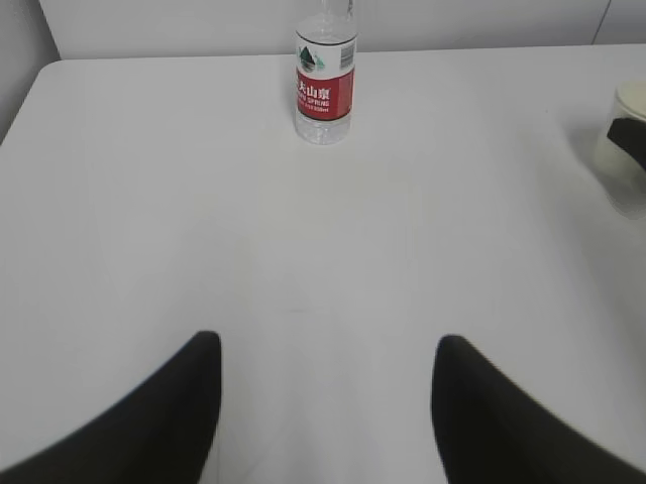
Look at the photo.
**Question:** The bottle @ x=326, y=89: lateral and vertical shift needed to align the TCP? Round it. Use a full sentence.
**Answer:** Aiming the tool tip at the bottle @ x=326, y=89 without moving forward requires 0 cm left and 2 cm up.

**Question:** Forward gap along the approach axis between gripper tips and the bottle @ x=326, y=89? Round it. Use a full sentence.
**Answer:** Depth-wise, along the approach, the bottle @ x=326, y=89 lies in front of the fingers by 42 cm.

